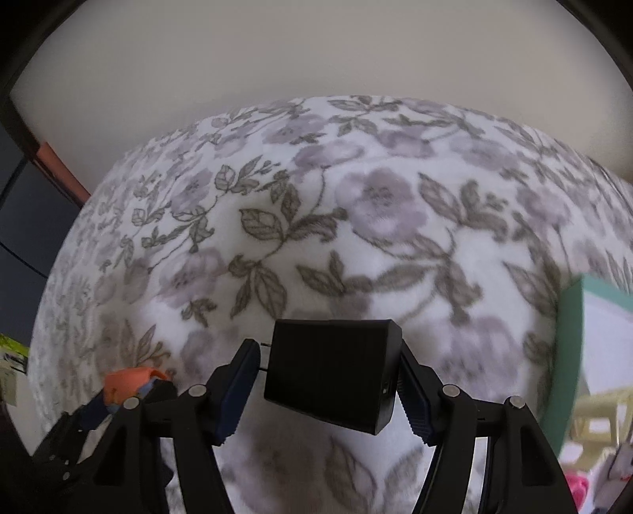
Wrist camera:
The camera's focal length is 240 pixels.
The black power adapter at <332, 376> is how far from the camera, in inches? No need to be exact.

3 in

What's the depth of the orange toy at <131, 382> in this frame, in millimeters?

115 mm

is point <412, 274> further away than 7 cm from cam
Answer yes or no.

yes

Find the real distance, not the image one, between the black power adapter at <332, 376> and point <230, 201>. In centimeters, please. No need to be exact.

19 cm

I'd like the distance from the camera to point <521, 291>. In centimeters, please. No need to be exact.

12 cm

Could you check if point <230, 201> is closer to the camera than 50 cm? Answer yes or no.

yes

